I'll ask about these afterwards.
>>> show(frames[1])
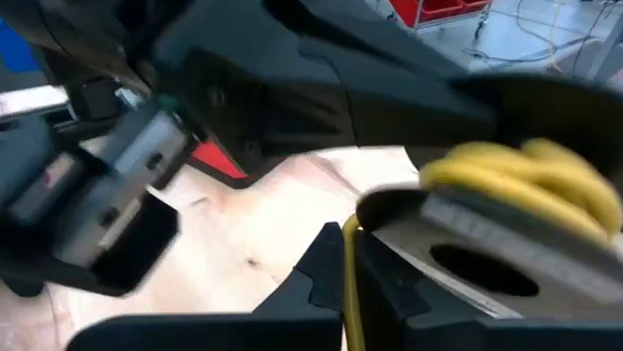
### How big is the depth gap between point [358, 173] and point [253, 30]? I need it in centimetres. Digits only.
30.6

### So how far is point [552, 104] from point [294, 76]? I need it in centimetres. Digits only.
5.9

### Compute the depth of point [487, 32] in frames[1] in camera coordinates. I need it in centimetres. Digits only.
352.5

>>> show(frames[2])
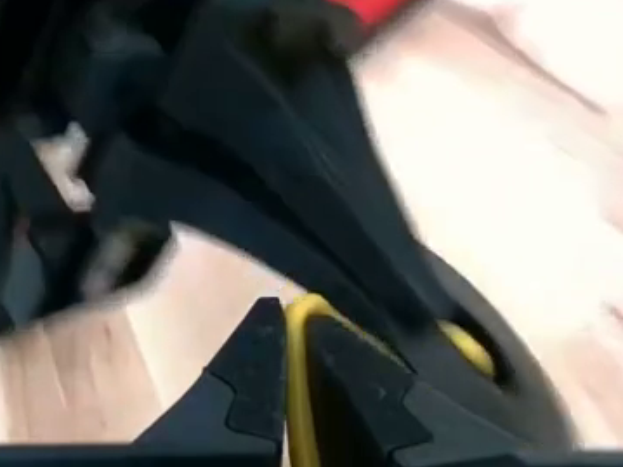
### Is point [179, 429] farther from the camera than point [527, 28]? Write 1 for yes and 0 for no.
0

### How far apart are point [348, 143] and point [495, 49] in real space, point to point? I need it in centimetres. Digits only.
25.9

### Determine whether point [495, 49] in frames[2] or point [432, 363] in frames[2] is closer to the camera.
point [432, 363] in frames[2]

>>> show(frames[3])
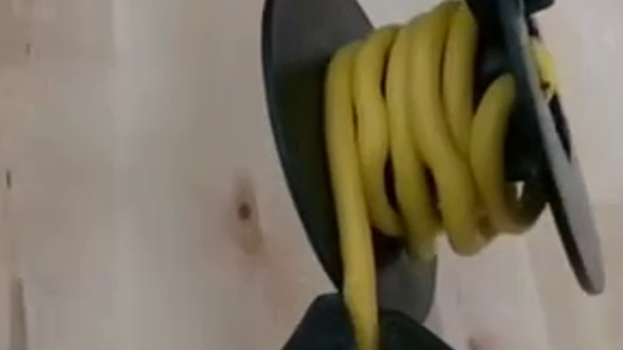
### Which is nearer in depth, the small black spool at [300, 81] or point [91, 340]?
small black spool at [300, 81]

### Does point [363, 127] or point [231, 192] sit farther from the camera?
point [231, 192]

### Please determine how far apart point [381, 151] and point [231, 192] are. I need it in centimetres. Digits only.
11.7

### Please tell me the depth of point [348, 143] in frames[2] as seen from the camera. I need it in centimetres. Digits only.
12.9

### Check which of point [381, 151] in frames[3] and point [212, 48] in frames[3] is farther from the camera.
point [212, 48] in frames[3]

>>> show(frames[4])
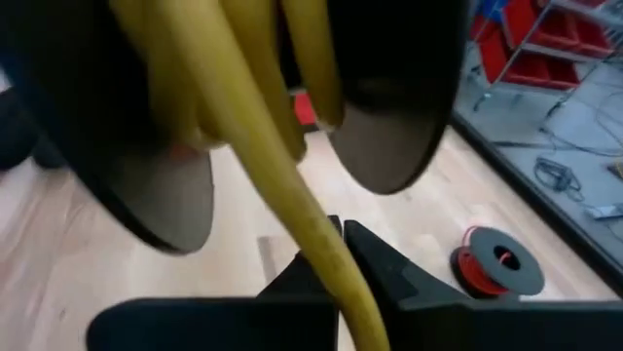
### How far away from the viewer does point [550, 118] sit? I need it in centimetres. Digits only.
310.5

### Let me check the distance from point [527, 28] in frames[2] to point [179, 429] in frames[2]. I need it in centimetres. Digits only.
35.9

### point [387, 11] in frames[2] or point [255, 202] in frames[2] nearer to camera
point [255, 202] in frames[2]

